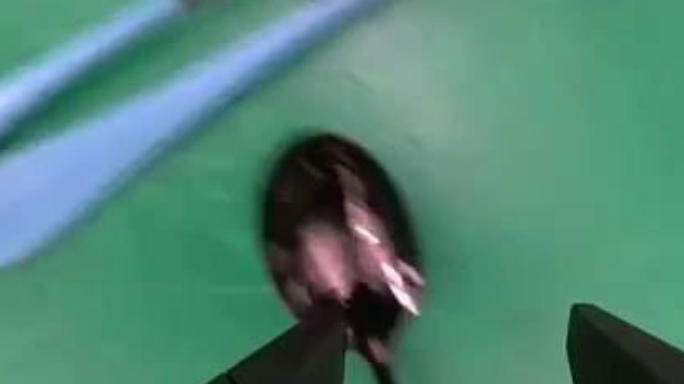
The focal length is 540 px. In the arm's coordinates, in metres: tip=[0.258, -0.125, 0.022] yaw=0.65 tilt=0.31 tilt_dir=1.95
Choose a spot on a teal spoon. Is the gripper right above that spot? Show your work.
Teal spoon: pixel (343, 253)
Spot straight below the gripper: (430, 303)
Gap right in the image ~ -0.022 m
Gap up in the image ~ 0.014 m
Image right, in the arm's axes = (cos(yaw), sin(yaw)) = (cos(0.65), sin(0.65)) = (0.796, 0.605)
Image up, in the arm's axes = (-sin(yaw), cos(yaw)) = (-0.605, 0.796)
Move = gap right * image right + gap up * image up = -0.022 * (0.796, 0.605) + 0.014 * (-0.605, 0.796) = (-0.026, -0.002) m
Goal = tip + move = (0.258, -0.125) + (-0.026, -0.002) = (0.232, -0.127) m
Length of the move = sqrt((-0.026)**2 + (-0.002)**2) = 0.026 m
Lined up (within 0.02 m)? 0.026 >= 0.02, so no
